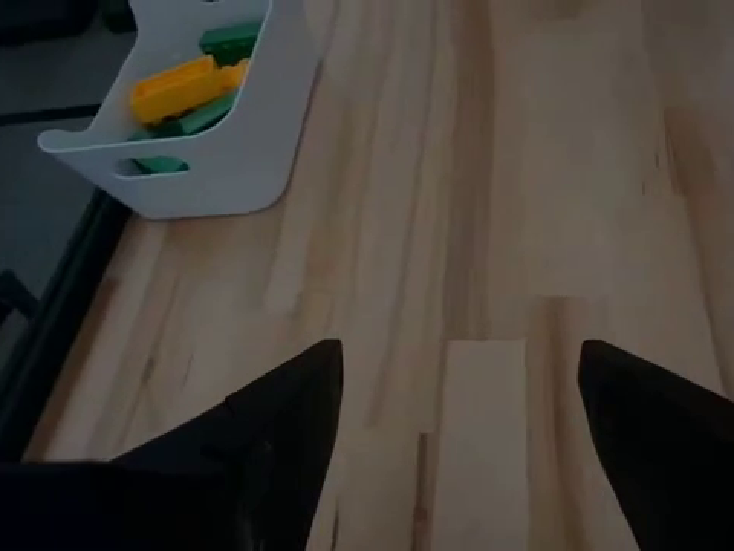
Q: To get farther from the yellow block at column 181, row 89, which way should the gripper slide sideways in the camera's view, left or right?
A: Right
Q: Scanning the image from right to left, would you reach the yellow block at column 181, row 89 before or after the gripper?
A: After
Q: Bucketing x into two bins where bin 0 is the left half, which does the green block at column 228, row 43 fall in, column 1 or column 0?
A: Column 0
